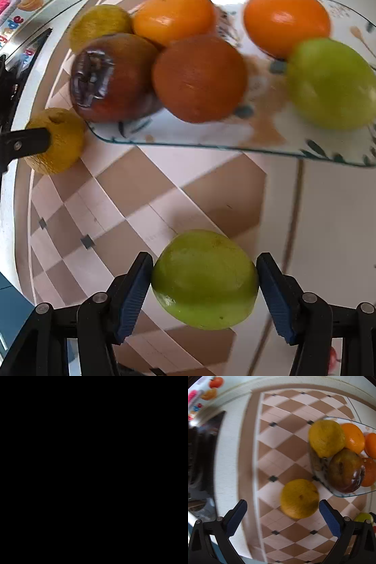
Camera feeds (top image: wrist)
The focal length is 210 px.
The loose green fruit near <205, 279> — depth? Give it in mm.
88
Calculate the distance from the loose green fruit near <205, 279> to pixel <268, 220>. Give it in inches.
2.5
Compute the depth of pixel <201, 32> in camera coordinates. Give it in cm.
11.9
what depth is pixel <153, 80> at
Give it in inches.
4.3
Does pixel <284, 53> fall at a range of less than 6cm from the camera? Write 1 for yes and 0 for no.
0
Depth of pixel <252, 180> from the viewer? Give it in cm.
13.5
